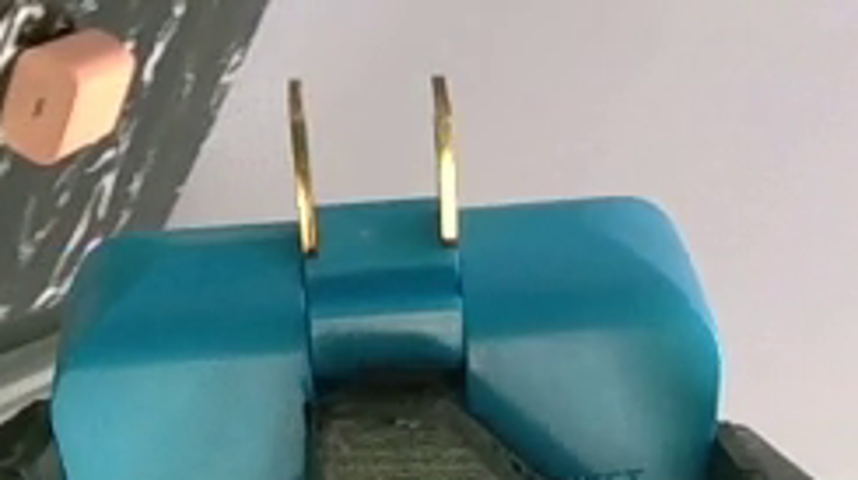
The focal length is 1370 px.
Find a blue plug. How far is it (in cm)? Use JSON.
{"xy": [562, 306], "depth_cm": 12.3}
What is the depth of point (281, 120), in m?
0.79
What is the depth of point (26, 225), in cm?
59.1
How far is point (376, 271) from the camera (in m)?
0.12
